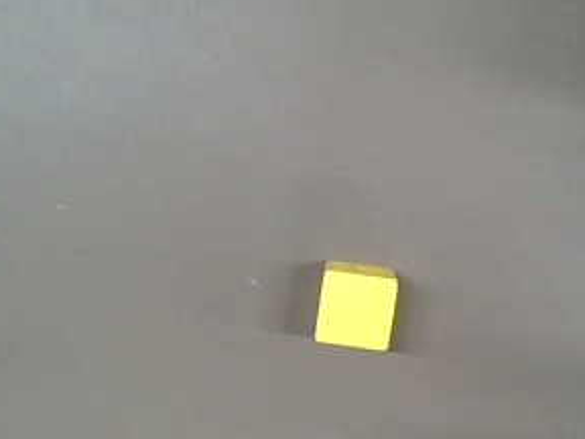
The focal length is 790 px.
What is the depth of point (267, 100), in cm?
55.4
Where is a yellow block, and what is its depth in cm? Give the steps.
Location: (358, 295)
Edges: (351, 347), (363, 264)
Size in pixels = √((363 − 351)² + (347 − 264)²) = 84 px
True size ≈ 5.6 cm
Distance = focal length × true size ÷ size in pixels = 790 × 5.6 ÷ 84 = 52.7 cm
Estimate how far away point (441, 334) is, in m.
0.57
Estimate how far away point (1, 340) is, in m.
0.58
